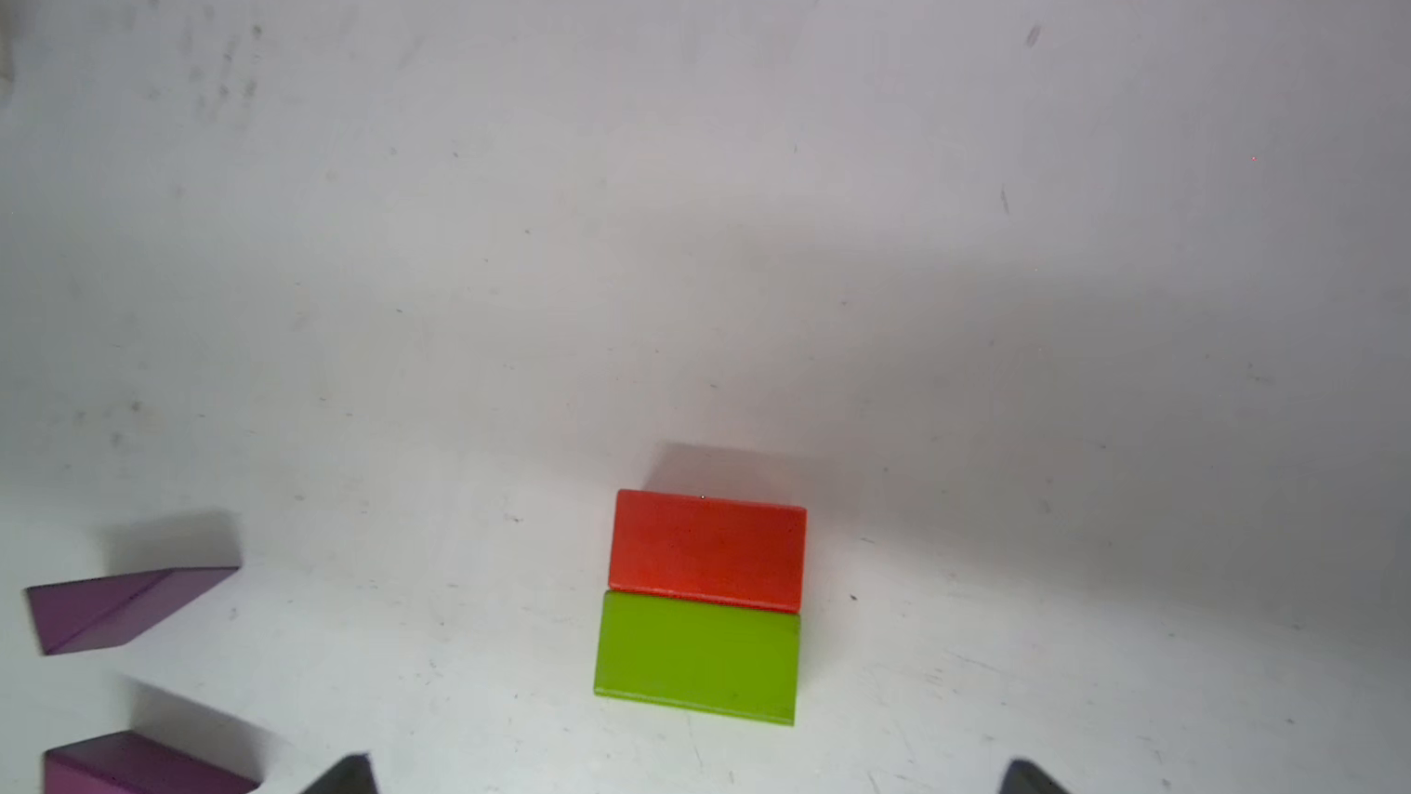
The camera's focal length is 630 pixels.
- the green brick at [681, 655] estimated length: 59 millimetres
